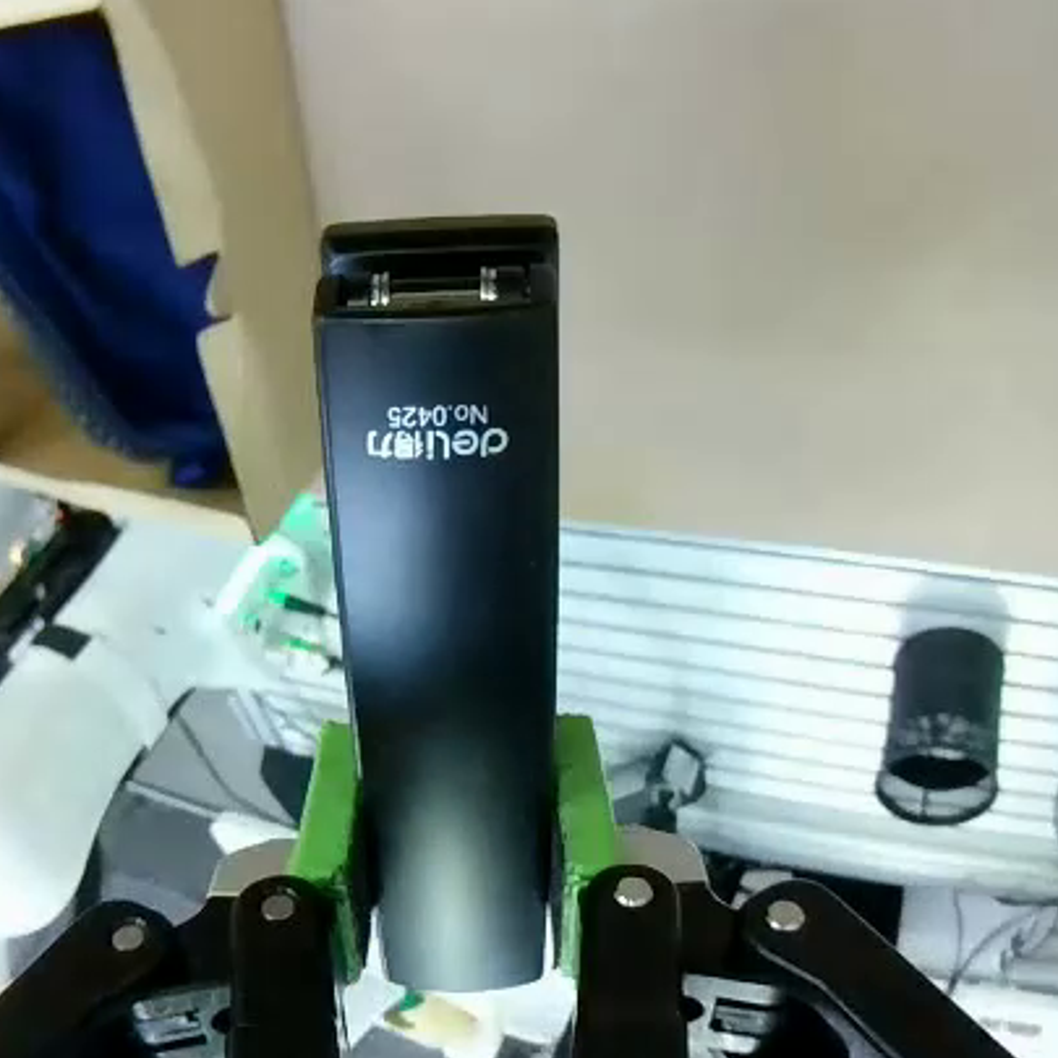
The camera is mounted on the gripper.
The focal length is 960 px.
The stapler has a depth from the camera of 0.113m.
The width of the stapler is 0.027m.
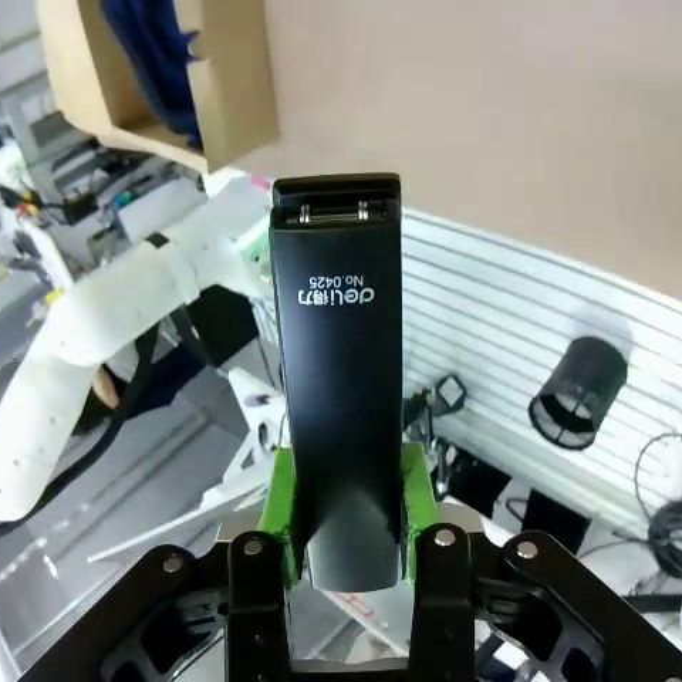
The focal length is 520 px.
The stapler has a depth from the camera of 0.113m.
